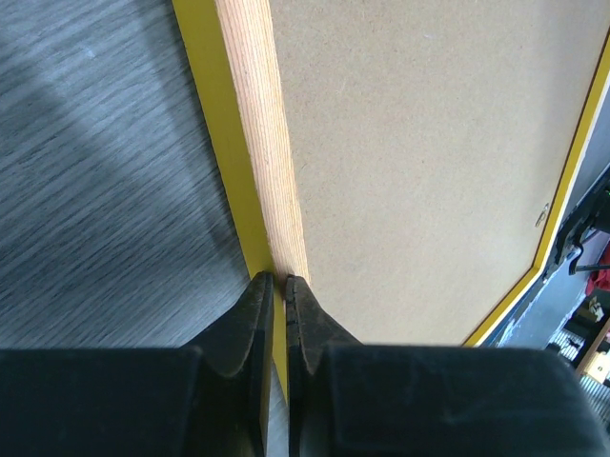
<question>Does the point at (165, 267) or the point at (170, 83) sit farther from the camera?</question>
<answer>The point at (165, 267)</answer>
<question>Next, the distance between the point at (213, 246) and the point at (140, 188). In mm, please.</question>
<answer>36 millimetres</answer>
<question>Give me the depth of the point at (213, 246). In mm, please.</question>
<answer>142 millimetres</answer>
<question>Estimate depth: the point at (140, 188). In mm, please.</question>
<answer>114 millimetres</answer>
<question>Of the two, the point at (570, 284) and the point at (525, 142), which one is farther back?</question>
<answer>The point at (570, 284)</answer>
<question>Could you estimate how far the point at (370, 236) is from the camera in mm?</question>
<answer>196 millimetres</answer>
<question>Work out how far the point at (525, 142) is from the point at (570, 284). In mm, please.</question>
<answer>586 millimetres</answer>
